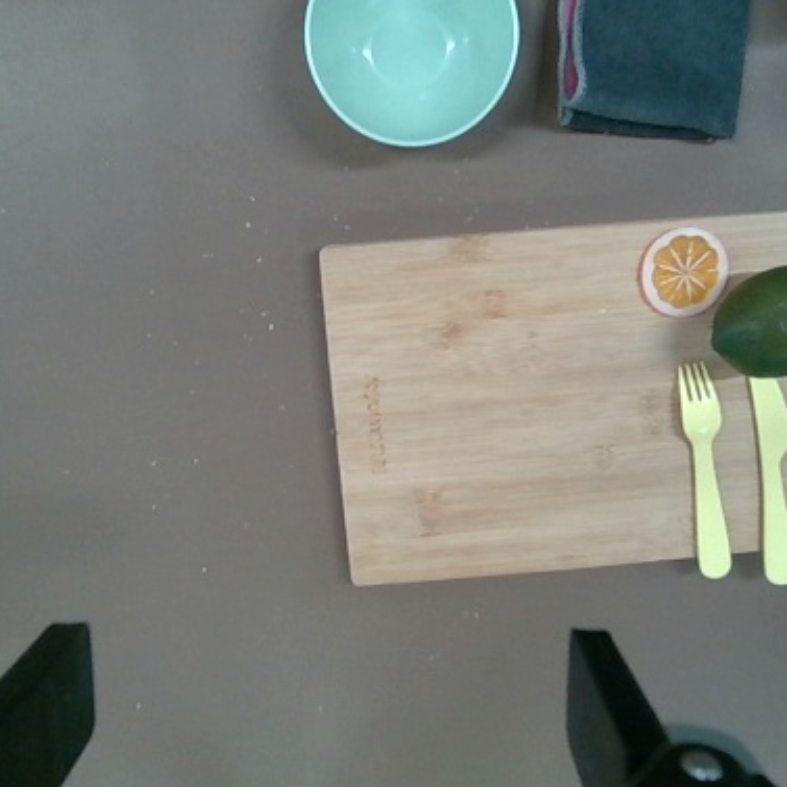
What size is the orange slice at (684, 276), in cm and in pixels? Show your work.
True span ≈ 5.7 cm
Edge pixels: (684, 228), (684, 316)
Span in pixels = 316 − 228 = 88 px
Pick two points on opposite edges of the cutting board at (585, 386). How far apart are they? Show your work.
True span ≈ 23.8 cm
Edge pixels: (573, 228), (599, 564)
Span in pixels = √((599 − 573)² + (564 − 228)²) = 337 px
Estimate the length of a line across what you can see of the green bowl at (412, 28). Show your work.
True span ≈ 12.0 cm
Edge pixels: (305, 32), (518, 32)
Span in pixels = 518 − 305 = 213 px
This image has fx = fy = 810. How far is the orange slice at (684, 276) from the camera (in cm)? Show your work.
Depth = focal length × true span / span in pixels = 810 × 5.7 / 88 = 52.5 cm
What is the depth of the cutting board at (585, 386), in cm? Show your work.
Depth = focal length × true span / span in pixels = 810 × 23.8 / 337 = 57.2 cm
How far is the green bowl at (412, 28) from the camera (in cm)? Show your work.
Depth = focal length × true span / span in pixels = 810 × 12.0 / 213 = 45.6 cm
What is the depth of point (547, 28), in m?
0.503
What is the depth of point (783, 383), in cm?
54.3
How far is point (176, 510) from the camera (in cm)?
57.0
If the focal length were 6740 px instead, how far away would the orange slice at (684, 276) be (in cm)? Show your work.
Depth = focal length × true span / span in pixels = 6740 × 5.7 / 88 = 436.6 cm
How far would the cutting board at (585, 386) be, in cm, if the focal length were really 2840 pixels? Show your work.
Depth = focal length × true span / span in pixels = 2840 × 23.8 / 337 = 200.6 cm
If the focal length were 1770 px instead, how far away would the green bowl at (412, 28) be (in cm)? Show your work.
Depth = focal length × true span / span in pixels = 1770 × 12.0 / 213 = 99.7 cm
